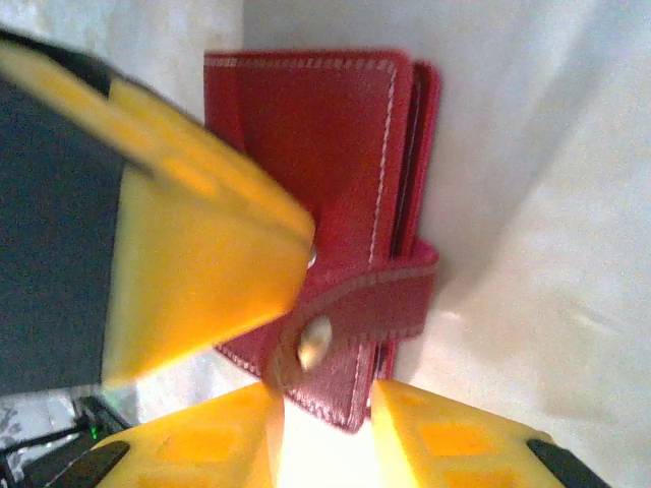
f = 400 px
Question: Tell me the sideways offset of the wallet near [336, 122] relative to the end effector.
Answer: 0.002 m right

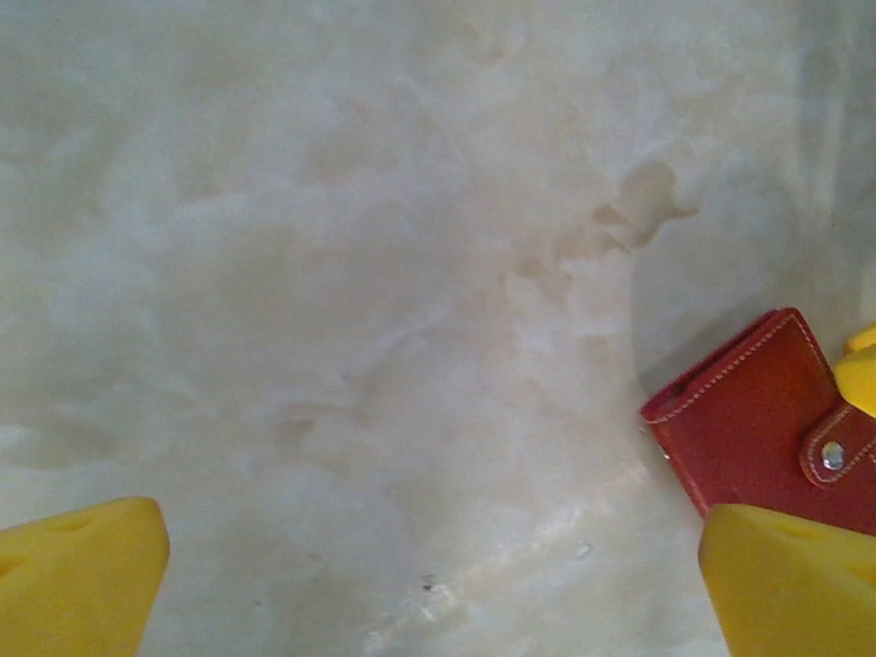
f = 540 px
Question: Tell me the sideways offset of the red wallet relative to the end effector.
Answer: 0.119 m right

